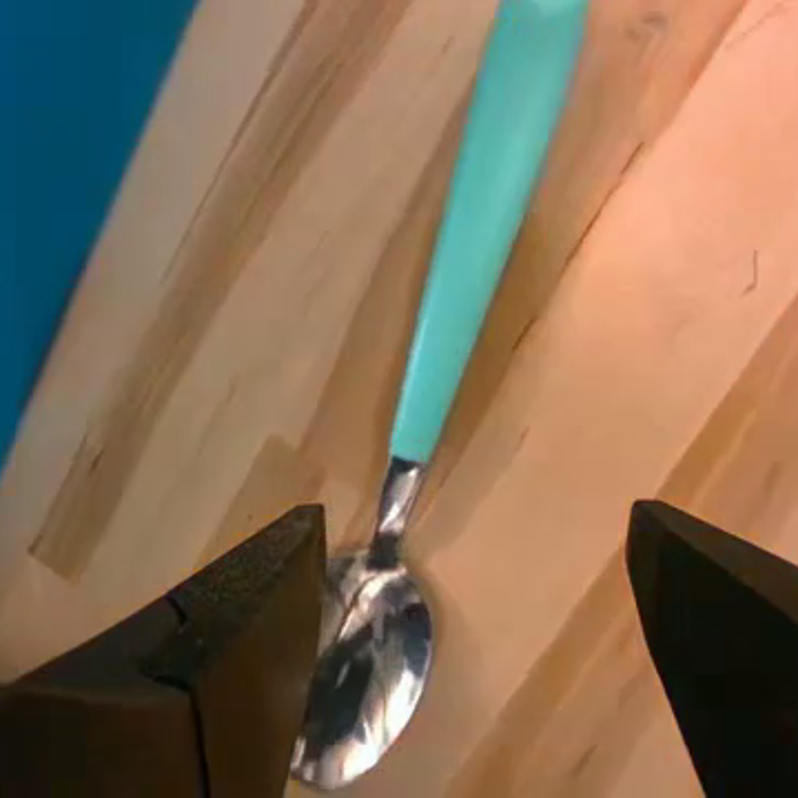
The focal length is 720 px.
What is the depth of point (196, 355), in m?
0.181
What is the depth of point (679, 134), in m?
0.157
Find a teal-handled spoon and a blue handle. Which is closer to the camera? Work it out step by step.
Teal-handled spoon: at (373, 666), depth ≈ 17.2 cm
Blue handle: at (530, 52), depth ≈ 14.8 cm
Comparison: 14.8 < 17.2
Closer to the camera: blue handle
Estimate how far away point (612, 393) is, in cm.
16.7
